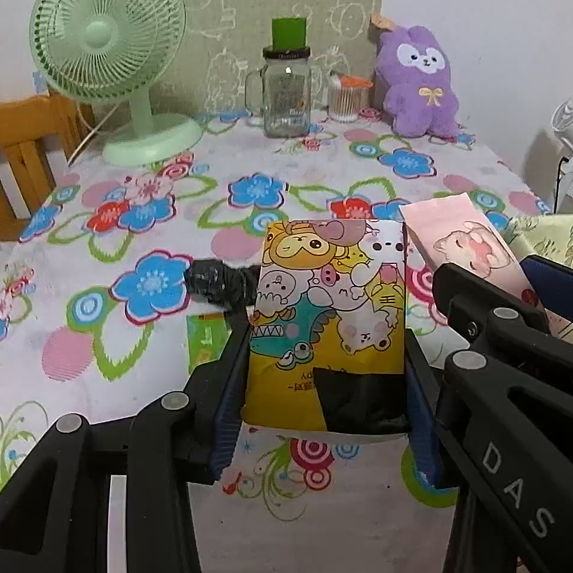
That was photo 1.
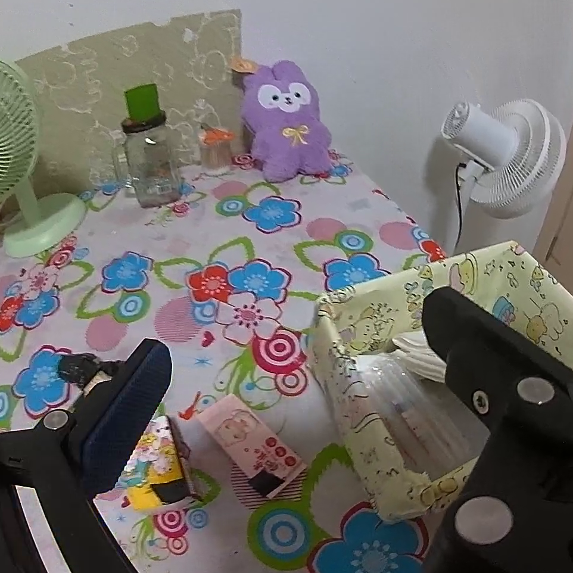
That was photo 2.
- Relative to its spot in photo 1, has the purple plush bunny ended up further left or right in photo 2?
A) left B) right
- A
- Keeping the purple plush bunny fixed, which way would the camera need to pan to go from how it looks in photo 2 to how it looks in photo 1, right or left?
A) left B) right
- A
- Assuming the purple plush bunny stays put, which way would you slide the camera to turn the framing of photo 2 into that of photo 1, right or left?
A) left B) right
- A
